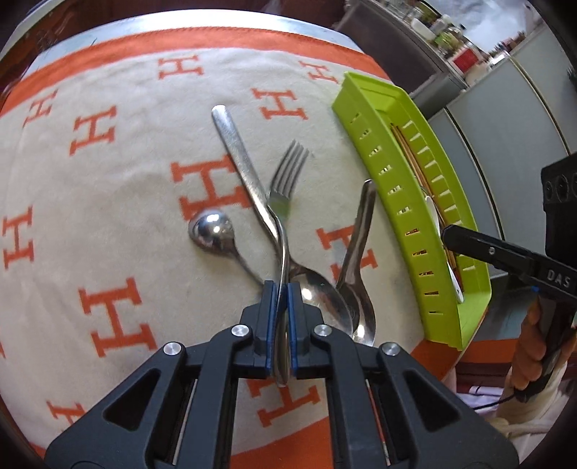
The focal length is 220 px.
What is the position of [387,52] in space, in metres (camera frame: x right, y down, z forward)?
(0.400, -0.663, 0.578)

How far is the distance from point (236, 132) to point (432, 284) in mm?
213

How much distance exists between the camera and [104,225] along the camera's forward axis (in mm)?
110

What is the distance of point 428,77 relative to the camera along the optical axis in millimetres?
489

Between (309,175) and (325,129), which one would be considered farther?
(325,129)

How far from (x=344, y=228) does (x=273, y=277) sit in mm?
72

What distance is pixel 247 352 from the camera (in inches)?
2.82

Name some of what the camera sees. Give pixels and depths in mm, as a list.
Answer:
- long flat-handled spoon [252, 188]: 154 mm
- lime-green plastic tray [393, 202]: 187 mm

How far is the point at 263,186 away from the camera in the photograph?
0.519ft

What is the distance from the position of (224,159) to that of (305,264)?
9.5 cm

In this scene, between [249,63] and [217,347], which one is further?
[249,63]

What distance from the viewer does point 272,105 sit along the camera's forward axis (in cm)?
18.7

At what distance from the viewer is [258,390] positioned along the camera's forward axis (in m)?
0.12

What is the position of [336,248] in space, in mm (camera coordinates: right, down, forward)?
(41, 16, 166)

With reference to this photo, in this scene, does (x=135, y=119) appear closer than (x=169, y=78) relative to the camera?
Yes

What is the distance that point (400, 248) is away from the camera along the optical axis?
19.3 cm

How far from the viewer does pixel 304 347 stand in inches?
2.90

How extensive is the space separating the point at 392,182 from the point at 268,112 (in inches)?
5.10
